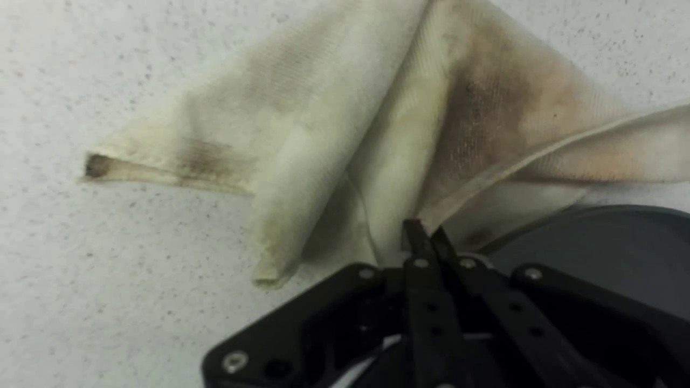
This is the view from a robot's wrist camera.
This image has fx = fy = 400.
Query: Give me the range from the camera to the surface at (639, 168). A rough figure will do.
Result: ~22 cm
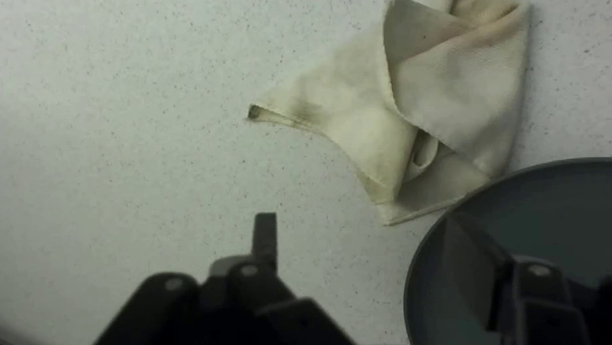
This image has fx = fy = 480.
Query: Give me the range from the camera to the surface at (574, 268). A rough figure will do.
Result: ~37 cm
